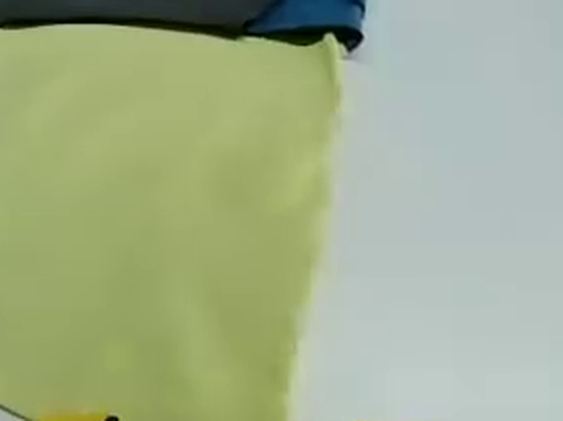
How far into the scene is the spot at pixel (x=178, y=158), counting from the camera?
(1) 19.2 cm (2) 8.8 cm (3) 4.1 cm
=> (1) 19.2 cm
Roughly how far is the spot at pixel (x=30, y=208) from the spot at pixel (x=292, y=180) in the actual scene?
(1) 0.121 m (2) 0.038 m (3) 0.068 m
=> (1) 0.121 m
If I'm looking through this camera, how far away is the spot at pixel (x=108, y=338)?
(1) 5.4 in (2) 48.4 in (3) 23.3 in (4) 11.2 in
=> (1) 5.4 in
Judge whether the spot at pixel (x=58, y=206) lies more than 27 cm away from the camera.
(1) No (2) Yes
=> (1) No
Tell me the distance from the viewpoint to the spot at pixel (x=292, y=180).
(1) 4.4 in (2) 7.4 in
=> (2) 7.4 in
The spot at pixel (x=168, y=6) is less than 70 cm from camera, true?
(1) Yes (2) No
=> (1) Yes
